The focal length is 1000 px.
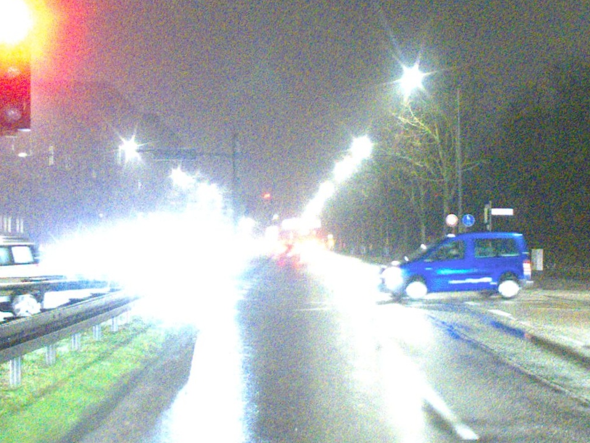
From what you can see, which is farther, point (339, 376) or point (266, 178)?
point (266, 178)

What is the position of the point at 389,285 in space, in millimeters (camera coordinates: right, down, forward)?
(2623, 1671, 27320)

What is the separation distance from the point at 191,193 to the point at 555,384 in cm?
3187

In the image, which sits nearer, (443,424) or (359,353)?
(443,424)

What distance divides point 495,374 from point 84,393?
18.1 ft

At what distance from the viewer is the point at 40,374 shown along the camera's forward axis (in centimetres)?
1011

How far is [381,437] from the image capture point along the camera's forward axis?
824 cm

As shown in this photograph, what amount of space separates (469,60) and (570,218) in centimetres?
1320

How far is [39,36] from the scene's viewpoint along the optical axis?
8835 millimetres

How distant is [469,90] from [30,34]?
48841mm

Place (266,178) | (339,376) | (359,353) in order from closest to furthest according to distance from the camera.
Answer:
(339,376), (359,353), (266,178)

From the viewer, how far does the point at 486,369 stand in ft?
42.4

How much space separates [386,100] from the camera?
5823cm

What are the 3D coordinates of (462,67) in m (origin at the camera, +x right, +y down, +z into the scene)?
(9.34, -8.20, 55.66)

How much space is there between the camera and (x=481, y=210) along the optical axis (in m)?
52.6

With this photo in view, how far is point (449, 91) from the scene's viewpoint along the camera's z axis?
60.0 meters

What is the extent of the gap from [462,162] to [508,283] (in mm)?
31177

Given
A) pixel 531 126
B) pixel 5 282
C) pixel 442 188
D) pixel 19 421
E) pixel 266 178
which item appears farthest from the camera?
pixel 531 126

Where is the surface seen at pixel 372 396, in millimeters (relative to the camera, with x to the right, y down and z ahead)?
(815, 1764, 10463)

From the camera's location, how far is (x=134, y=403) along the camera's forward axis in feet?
32.3

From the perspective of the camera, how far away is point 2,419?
24.8 ft

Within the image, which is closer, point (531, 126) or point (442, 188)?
point (442, 188)

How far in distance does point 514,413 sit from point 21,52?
551cm
